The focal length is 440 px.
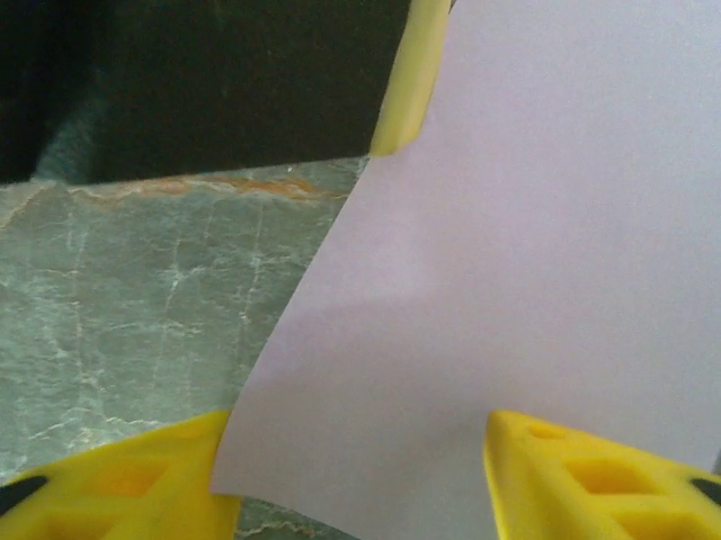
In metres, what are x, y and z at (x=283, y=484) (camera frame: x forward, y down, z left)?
(0.102, 0.051, 0.019)

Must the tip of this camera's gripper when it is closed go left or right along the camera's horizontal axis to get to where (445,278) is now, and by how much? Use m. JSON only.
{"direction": "right", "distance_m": 0.020}

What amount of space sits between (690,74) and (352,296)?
0.106 metres

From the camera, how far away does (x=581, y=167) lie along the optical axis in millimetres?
113

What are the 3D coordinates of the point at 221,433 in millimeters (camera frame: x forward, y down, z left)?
(82, 31, 27)

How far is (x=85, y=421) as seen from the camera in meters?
0.110

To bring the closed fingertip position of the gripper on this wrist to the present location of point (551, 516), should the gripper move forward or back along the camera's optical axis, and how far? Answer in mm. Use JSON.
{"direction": "back", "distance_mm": 29}

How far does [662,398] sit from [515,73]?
8.9 cm

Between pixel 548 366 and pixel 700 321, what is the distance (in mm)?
39

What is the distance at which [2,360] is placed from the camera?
113 mm

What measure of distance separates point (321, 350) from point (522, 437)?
50 mm

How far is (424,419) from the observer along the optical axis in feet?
0.342

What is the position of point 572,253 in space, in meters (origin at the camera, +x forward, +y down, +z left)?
(0.110, -0.003, -0.052)

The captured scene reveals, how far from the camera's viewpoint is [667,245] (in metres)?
0.109

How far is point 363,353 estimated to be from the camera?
10.7 cm

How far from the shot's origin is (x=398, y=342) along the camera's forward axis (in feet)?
0.352

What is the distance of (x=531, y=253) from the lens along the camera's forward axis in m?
0.110

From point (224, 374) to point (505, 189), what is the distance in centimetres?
8.5

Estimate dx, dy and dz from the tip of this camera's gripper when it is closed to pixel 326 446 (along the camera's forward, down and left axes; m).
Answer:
(0.010, 0.007, 0.010)

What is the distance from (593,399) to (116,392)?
4.62 inches

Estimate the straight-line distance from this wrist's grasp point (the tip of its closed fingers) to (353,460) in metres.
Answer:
0.015

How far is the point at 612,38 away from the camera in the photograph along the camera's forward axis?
0.381 ft
